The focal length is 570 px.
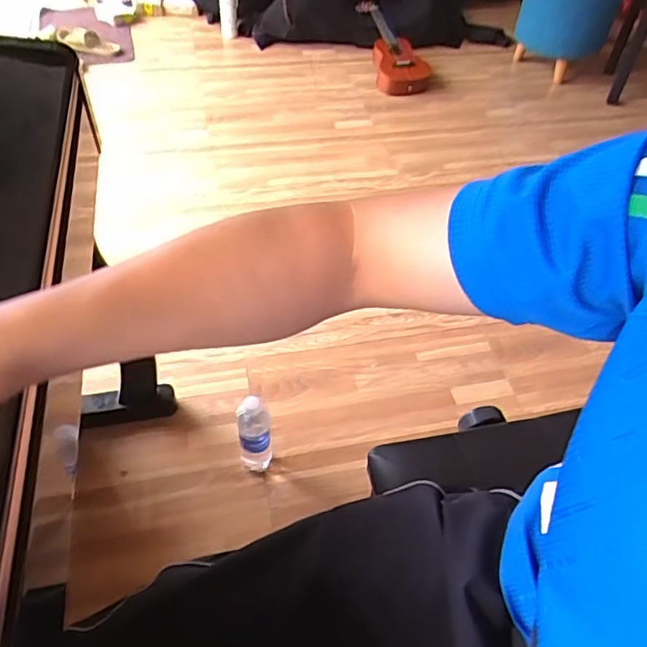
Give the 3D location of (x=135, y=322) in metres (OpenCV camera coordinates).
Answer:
(-0.099, -0.001, 0.301)

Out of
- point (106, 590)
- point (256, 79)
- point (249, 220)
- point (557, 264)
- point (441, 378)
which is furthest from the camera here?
point (256, 79)

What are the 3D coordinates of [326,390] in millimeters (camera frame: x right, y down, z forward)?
(7, 150, 1292)

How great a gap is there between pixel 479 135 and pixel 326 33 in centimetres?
81.6

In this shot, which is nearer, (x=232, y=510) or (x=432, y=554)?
(x=432, y=554)

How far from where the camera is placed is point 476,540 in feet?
1.625

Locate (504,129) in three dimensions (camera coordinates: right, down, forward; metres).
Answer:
(0.643, -0.690, 2.042)

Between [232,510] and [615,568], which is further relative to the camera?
[232,510]

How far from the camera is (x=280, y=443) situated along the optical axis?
4.016 ft

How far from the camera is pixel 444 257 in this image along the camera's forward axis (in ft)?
1.114

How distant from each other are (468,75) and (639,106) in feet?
2.322

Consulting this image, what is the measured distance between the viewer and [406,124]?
2.021 m

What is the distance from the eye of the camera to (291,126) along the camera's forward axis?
1.927m

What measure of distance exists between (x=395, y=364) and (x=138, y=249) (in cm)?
80.9

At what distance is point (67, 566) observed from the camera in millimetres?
1014

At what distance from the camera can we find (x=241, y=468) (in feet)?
3.866

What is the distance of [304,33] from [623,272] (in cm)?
229.2

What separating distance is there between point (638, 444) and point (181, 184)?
1.600 meters

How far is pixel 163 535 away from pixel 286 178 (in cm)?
113.2

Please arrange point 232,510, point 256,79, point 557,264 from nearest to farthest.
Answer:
point 557,264 < point 232,510 < point 256,79

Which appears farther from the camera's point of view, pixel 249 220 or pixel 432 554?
pixel 432 554

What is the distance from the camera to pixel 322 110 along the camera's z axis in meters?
2.006

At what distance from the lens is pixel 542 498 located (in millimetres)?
490
